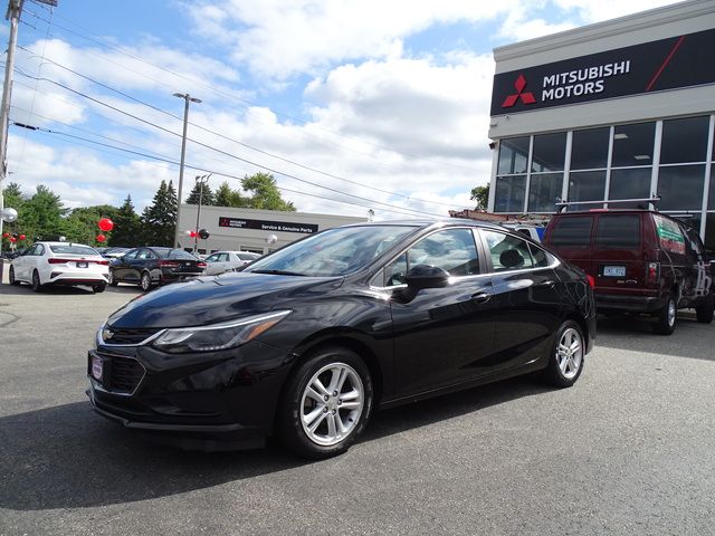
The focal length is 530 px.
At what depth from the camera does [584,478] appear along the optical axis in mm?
3182

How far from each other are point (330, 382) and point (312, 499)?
73 cm

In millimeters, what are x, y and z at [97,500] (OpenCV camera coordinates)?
(-1310, 1174, 2686)

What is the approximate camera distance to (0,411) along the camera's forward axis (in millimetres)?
3949

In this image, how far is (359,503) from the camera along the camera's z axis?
278 cm

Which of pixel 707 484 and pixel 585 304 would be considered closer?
pixel 707 484

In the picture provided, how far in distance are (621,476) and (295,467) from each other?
1980mm

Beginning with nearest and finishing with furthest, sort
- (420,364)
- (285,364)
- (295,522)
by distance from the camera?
(295,522), (285,364), (420,364)

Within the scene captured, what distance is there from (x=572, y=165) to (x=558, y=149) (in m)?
0.90

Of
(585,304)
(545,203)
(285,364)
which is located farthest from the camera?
(545,203)

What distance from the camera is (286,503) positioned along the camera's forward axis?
8.98ft

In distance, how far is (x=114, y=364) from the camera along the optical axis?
10.1 feet

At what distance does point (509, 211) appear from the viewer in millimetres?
19578

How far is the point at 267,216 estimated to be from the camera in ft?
180

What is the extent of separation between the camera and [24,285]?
16.7m

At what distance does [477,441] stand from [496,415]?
0.64 meters

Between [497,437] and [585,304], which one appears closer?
[497,437]

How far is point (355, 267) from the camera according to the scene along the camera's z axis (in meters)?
3.71

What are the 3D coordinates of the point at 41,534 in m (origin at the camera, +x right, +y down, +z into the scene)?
(-1.40, 1.19, 2.37)

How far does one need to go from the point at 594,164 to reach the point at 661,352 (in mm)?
11884

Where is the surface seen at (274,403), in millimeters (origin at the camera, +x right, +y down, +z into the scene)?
(-474, 772, 3031)

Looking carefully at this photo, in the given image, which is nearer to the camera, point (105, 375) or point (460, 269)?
point (105, 375)

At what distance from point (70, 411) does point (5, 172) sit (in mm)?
20425
